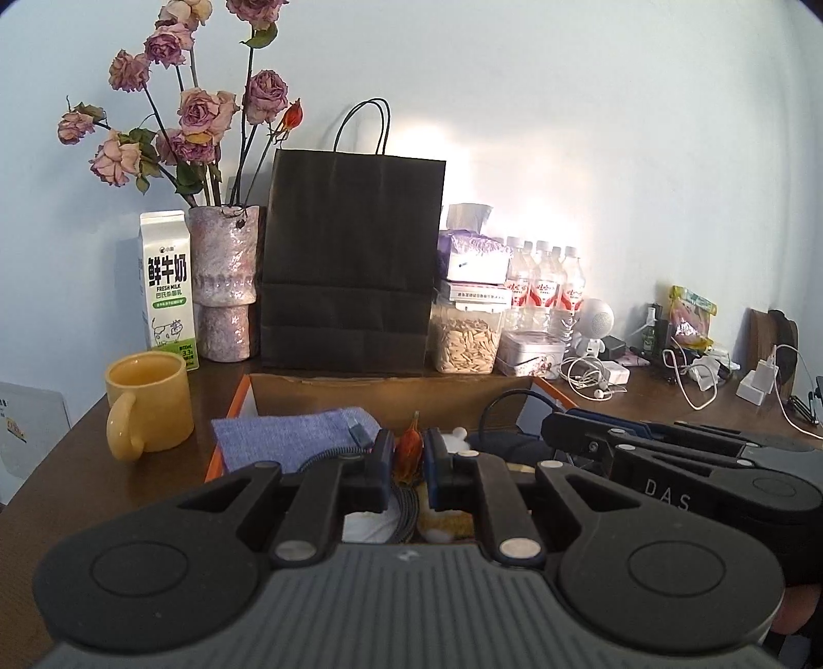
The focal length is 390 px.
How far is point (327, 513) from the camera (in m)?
0.071
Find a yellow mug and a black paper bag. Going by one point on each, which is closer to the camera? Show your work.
Yellow mug: pixel (147, 386), depth ≈ 29.8 cm
Black paper bag: pixel (350, 254), depth ≈ 53.7 cm
Depths: 29.8 < 53.7
Answer: yellow mug
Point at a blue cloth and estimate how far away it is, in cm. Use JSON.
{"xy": [289, 440], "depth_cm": 27.6}
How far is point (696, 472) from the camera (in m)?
0.099
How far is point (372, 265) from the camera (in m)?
0.544
